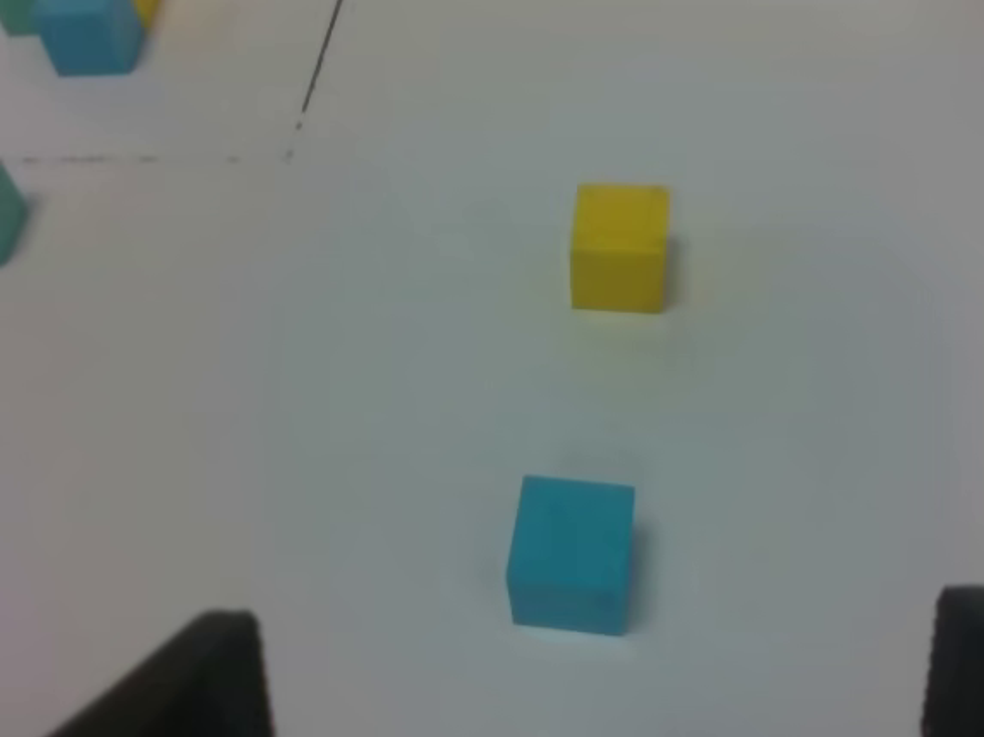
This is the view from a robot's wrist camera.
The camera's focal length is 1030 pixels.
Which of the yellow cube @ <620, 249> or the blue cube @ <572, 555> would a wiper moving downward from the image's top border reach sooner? The yellow cube
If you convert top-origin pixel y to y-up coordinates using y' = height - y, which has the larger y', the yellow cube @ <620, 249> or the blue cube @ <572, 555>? The yellow cube
